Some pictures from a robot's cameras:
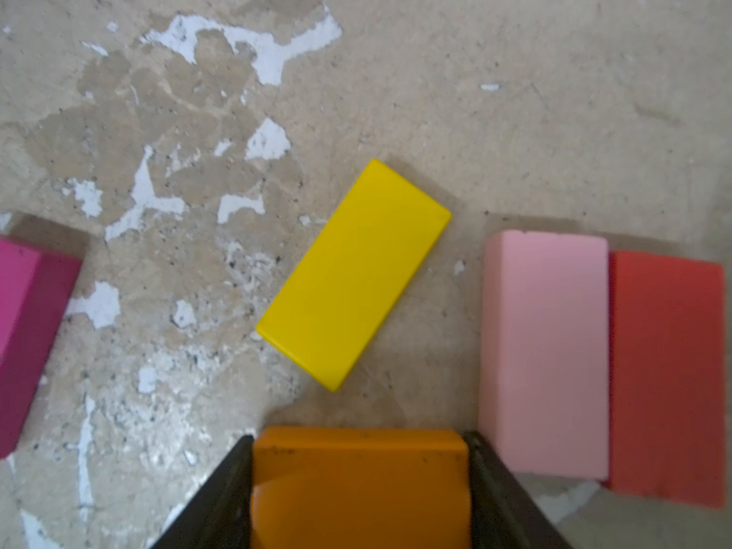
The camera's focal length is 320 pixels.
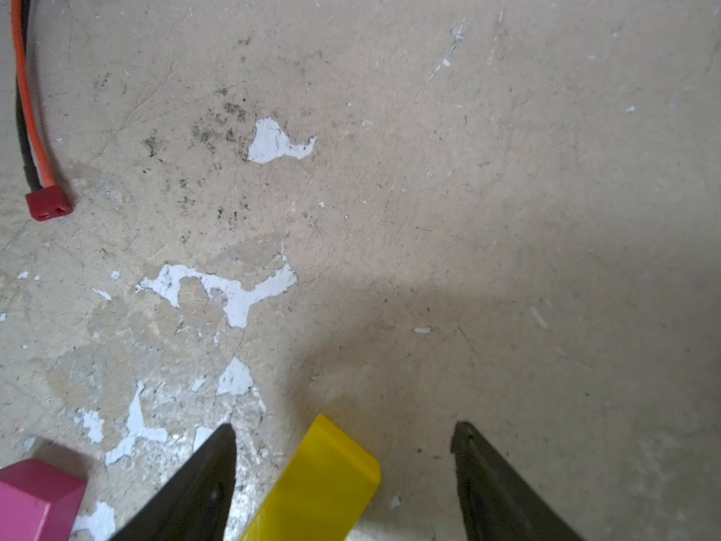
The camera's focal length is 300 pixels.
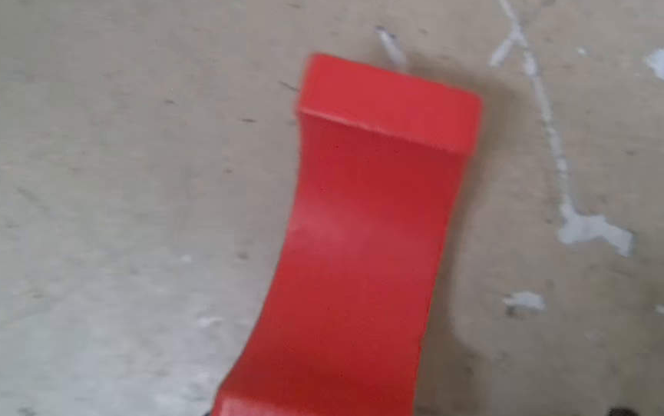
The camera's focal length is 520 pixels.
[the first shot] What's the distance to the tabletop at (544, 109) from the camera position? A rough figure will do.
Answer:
About 0.11 meters.
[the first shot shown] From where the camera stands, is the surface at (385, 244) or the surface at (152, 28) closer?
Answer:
The surface at (385, 244).
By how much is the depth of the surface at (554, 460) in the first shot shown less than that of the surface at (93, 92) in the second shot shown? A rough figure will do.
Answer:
0.06 meters.
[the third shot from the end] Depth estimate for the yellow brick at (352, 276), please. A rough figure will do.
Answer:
About 0.09 meters.
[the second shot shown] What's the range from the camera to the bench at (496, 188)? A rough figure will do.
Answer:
About 0.13 meters.
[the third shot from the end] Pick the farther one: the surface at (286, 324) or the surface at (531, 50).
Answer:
The surface at (531, 50).
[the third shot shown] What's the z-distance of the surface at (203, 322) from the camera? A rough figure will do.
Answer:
About 0.11 meters.
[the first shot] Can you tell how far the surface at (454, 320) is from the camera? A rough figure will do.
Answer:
About 0.10 meters.
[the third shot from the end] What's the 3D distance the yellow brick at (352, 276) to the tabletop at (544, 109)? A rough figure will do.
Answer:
About 0.09 meters.
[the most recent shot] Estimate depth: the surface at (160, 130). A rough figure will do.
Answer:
About 0.12 meters.
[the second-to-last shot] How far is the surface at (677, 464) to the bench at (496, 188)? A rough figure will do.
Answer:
About 0.11 meters.
